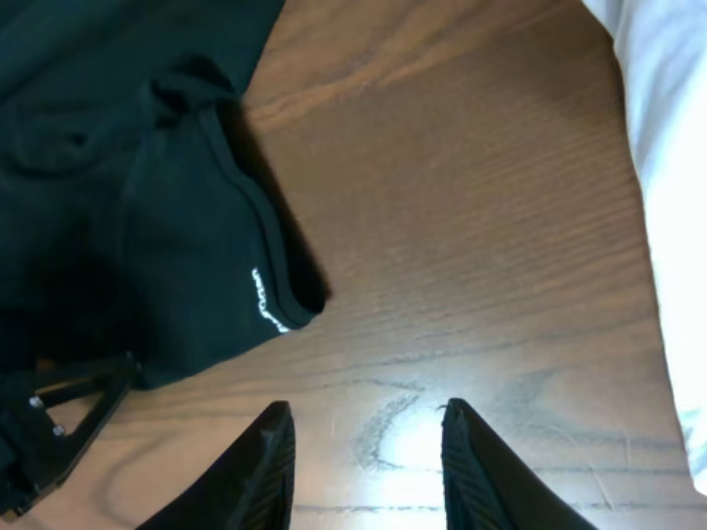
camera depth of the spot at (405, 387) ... 28.3 centimeters
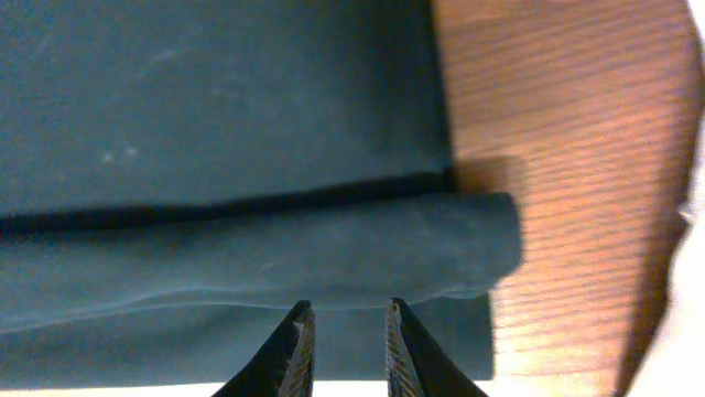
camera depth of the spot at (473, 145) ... 13.8 centimeters
